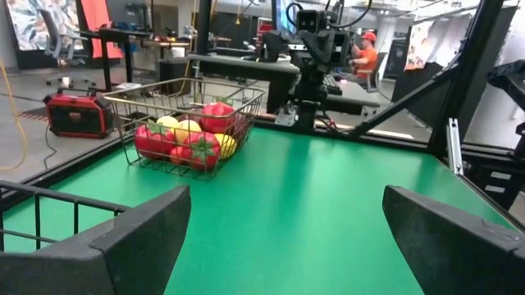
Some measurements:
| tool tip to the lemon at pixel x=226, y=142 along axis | 39.9 centimetres. |
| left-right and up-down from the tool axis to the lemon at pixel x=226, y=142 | Left: 8.6 centimetres and down: 10.8 centimetres. |
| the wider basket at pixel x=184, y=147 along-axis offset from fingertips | 34.6 centimetres. |
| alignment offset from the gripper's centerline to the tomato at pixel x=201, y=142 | Left: 12.1 centimetres and down: 9.0 centimetres. |
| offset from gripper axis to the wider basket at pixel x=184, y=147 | Left: 15.2 centimetres and down: 10.0 centimetres. |
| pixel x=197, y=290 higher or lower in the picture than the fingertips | Lower. |
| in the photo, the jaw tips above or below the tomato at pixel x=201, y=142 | Below. |
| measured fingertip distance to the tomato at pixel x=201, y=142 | 37.0 centimetres. |
